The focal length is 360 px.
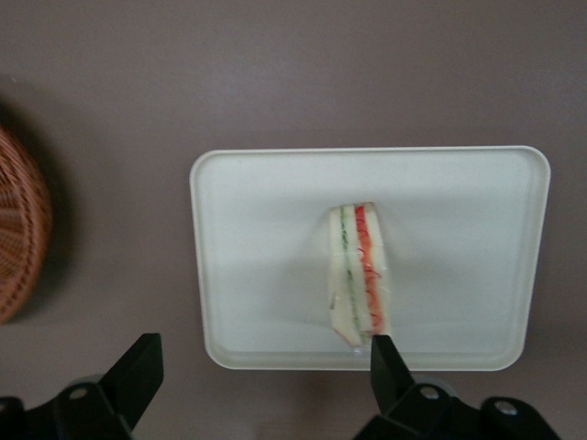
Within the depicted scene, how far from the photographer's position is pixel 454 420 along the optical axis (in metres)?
0.098

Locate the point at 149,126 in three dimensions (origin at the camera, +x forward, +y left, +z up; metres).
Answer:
(0.382, 0.158, 0.106)

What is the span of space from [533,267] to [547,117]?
0.531 ft

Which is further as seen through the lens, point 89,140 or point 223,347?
point 223,347

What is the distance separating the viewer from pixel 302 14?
13.71 inches

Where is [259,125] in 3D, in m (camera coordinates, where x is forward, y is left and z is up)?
(0.376, 0.039, 0.106)

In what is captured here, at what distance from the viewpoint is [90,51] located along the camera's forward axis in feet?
1.199

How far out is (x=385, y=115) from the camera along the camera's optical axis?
0.367 meters

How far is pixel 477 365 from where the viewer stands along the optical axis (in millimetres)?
427

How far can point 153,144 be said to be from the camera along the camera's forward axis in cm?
38.6

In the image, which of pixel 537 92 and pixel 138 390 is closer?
pixel 138 390

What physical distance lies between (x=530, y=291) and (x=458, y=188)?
5.95 inches

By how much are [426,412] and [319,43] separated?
34.8cm

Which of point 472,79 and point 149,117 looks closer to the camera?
point 472,79

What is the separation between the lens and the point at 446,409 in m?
0.096

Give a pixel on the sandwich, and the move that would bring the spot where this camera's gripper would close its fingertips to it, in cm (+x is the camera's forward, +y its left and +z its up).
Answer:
[358,275], offset (18.1, -7.2, 0.3)

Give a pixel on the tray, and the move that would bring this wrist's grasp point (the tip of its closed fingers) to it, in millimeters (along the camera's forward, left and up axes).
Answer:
(258,275), offset (253, 32, -7)

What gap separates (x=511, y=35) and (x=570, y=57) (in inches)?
2.44

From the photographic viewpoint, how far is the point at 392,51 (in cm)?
35.2
